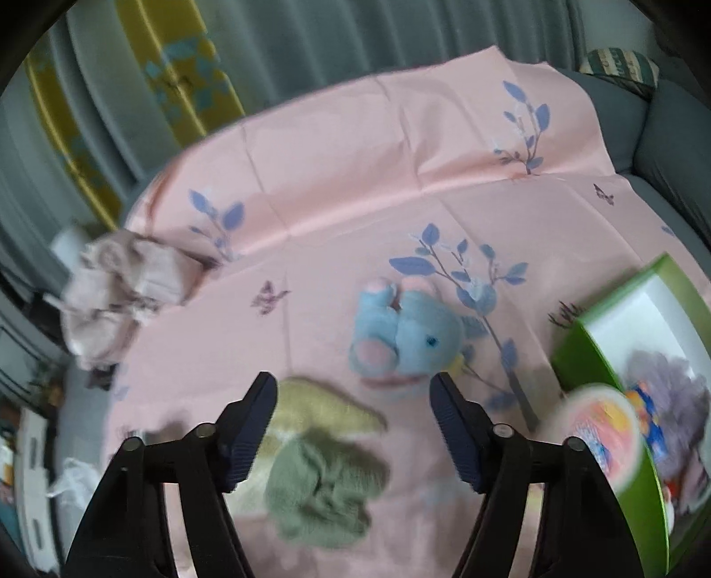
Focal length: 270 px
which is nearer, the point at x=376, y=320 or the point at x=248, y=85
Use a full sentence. Weighing the point at x=376, y=320 against the point at x=248, y=85 for camera distance, the nearer is the point at x=376, y=320.
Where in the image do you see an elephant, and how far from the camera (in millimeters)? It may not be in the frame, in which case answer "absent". x=400, y=337, 211 millimetres
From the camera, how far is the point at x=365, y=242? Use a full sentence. Relative to the camera, the point at x=365, y=242 sits at a depth of 375 millimetres.
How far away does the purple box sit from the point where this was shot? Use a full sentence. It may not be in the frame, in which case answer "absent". absent
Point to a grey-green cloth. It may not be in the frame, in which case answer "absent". x=324, y=489
